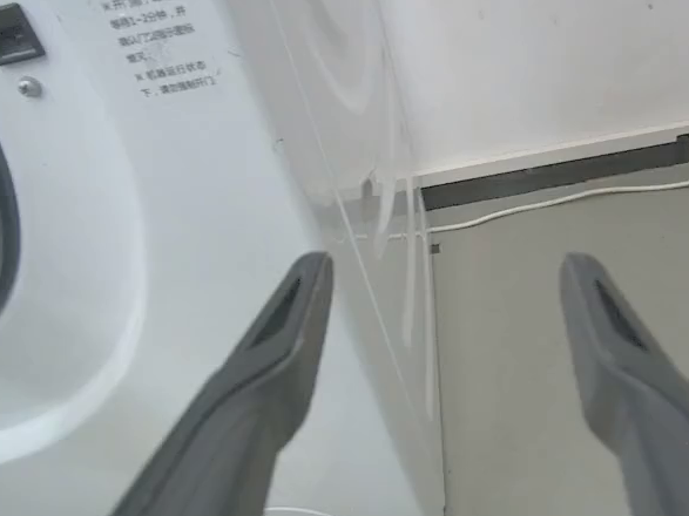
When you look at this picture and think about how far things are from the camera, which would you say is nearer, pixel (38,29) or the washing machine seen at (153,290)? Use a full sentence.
Of pixel (38,29) and the washing machine seen at (153,290), the shallower in depth is pixel (38,29).
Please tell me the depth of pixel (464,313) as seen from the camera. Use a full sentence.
Along the camera's viewing axis, pixel (464,313) is 71 cm out.
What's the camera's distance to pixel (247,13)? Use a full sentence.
From the look of it, pixel (247,13) is 23 cm from the camera.
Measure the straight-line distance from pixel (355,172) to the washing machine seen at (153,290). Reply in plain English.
Straight-line distance, pixel (355,172) to the washing machine seen at (153,290): 15 cm.
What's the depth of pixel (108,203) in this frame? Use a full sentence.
Pixel (108,203) is at a depth of 29 cm.
